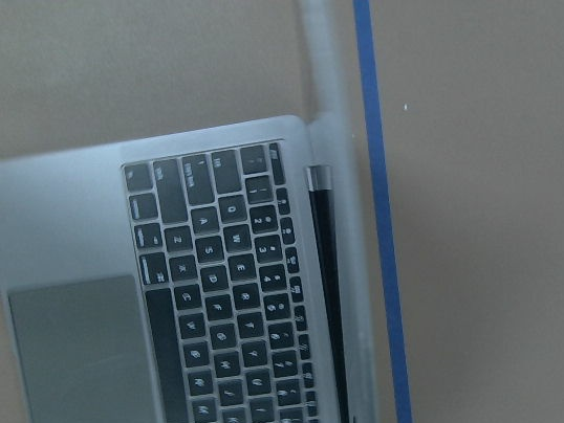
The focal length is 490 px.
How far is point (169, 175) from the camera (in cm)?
30.6
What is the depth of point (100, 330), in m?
0.314
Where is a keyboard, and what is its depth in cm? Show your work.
Position in the image: (215, 238)
Endpoints: (153, 343), (305, 318)
Span in pixels = √((305 − 153)² + (343 − 318)²) = 154 px
Actual span ≈ 9.9 cm
Distance from the camera = focal length × actual span ÷ span in pixels = 490 × 9.9 ÷ 154 = 31.5 cm
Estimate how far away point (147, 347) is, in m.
0.313
